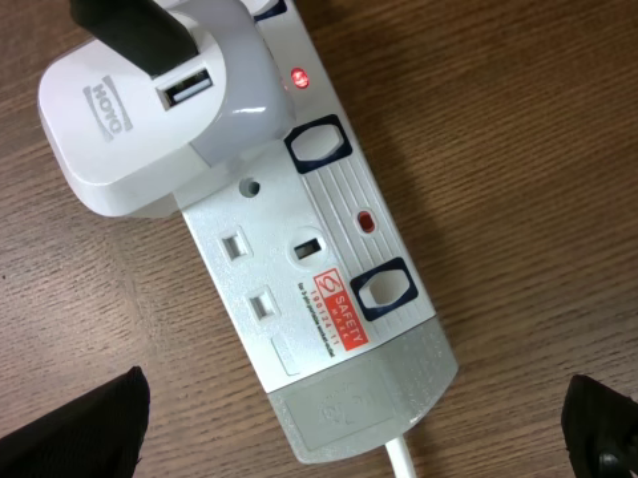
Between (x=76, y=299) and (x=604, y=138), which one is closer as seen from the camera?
(x=604, y=138)

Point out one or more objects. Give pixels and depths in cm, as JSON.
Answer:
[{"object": "white adapter", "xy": [148, 120], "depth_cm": 11.7}, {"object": "socket", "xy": [320, 266], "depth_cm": 14.7}, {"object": "small red lamp", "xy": [297, 77], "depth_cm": 14.8}]

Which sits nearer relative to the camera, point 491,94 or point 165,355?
point 491,94

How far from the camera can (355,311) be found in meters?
0.146

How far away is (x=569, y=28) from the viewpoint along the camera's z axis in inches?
6.02

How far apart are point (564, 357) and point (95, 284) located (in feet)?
0.628

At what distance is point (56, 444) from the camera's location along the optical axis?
0.232 feet

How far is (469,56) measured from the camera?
159mm

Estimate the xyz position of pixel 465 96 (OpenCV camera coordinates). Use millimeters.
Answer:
(56, -55, 160)

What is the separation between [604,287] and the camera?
0.154 metres

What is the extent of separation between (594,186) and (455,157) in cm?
5.4

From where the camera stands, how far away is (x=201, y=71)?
115 millimetres

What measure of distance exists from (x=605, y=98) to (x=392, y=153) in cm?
8.2

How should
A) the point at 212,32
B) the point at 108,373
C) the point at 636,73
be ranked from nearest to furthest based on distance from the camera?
the point at 212,32, the point at 636,73, the point at 108,373

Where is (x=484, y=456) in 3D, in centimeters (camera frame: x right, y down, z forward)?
(6.5, 8.6, 16.4)

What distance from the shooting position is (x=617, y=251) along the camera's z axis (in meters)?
0.153

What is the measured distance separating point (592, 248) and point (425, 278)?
6.4 cm

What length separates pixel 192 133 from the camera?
0.381 ft
